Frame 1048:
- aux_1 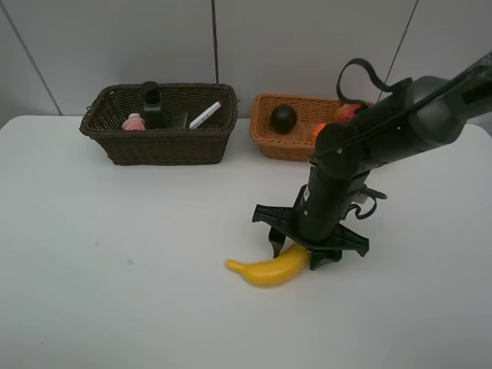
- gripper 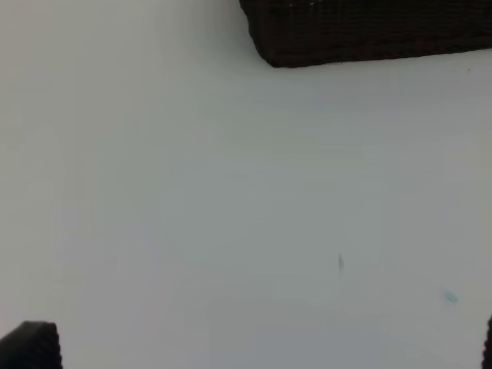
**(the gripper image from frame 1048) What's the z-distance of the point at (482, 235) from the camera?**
41.7 cm.

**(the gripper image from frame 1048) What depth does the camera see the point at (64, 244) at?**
41.7 cm.

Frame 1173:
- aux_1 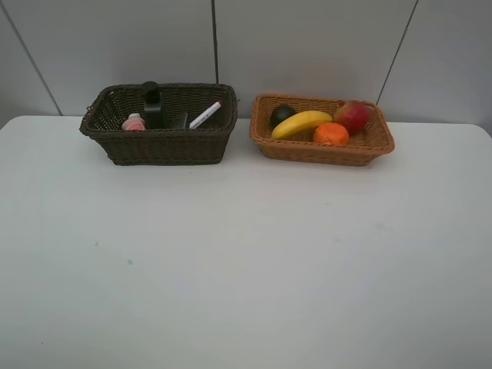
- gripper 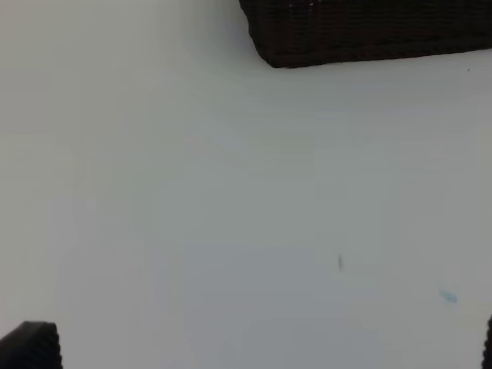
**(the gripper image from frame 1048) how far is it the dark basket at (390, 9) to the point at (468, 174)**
13.4 cm.

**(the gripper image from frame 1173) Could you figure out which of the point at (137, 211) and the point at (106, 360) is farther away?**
The point at (137, 211).

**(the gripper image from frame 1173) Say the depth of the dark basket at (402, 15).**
46.7 cm.

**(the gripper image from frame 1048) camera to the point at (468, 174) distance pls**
44.9 cm.

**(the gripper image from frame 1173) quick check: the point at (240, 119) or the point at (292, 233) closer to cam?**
The point at (292, 233).

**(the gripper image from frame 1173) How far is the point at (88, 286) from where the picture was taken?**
39.7 cm.

